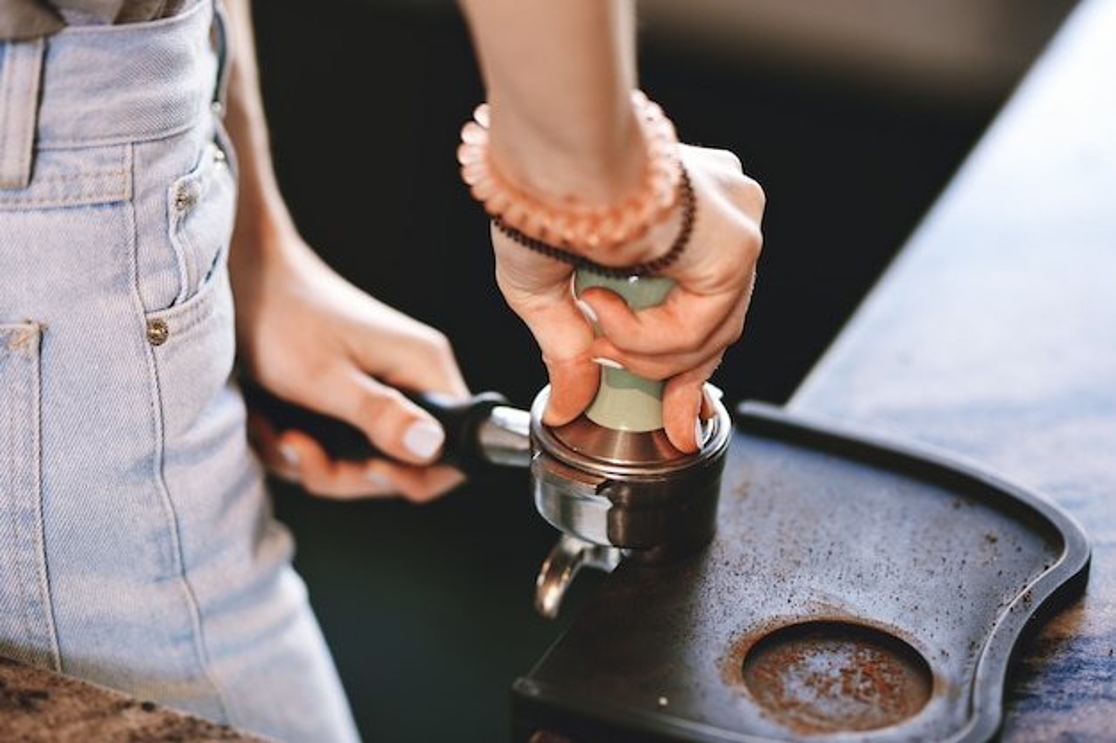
**Question:** So how far away from us is the dark beaded bracelet near [617, 269] in this picture?
A: 0.90m
B: 1.33m
C: 0.61m
D: 0.41m
**Answer:** C

**Question:** Give an estimate of the overall length of the dark beaded bracelet near [617, 269].
A: 0.09m
B: 0.06m
**Answer:** B

**Question:** Identify the one closer to the camera: the black portafilter handle near [361, 448] or the pink beaded bracelet near [578, 214].
A: the pink beaded bracelet
B: the black portafilter handle
**Answer:** A

**Question:** Is the pink beaded bracelet near [578, 214]'s width under 0.04m?
A: Yes
B: No
**Answer:** B

**Question:** Could you tell me the width of the black portafilter handle near [361, 448]? A rough figure will do.
**Answer:** 0.03m.

